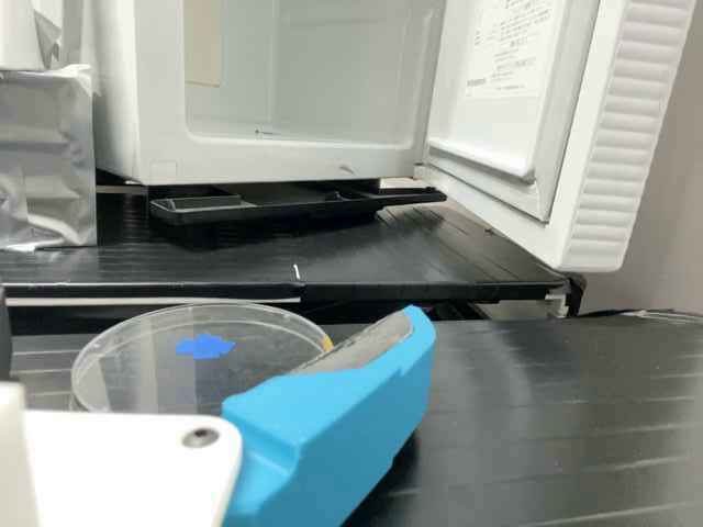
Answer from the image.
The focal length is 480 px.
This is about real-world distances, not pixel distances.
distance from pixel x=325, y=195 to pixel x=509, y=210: 21 centimetres.
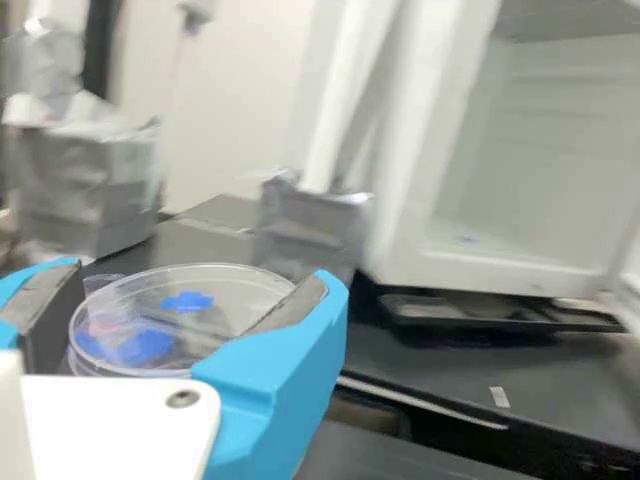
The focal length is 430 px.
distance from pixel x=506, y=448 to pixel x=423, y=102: 27 centimetres.
